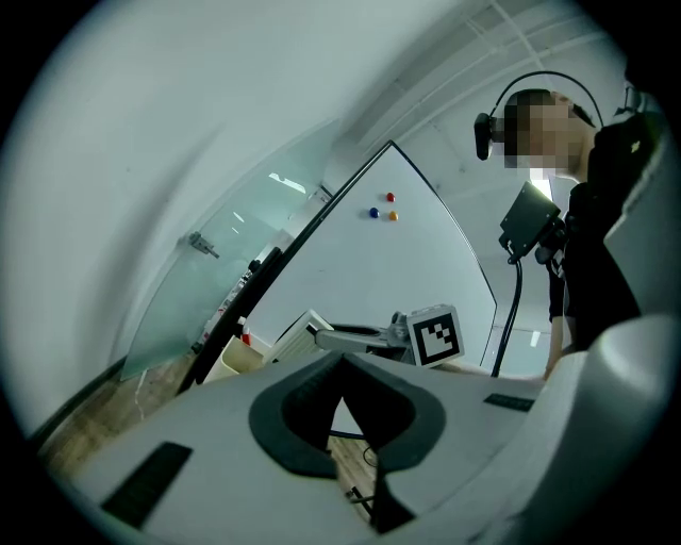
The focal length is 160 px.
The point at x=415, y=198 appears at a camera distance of 19.4 in.
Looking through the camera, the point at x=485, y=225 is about 85.1 in away.
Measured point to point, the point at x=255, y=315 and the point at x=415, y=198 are 22.7 in apart.
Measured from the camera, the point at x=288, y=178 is 46.7 in away.
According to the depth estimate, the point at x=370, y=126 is 69.3 in from the camera.
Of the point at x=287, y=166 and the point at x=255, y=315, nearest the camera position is the point at x=255, y=315.
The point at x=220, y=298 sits 51.0 in from the camera.
